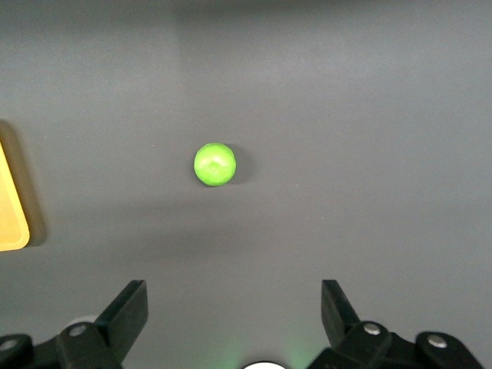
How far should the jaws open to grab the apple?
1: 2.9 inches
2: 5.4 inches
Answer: 1
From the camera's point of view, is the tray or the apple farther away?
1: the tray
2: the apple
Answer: 1
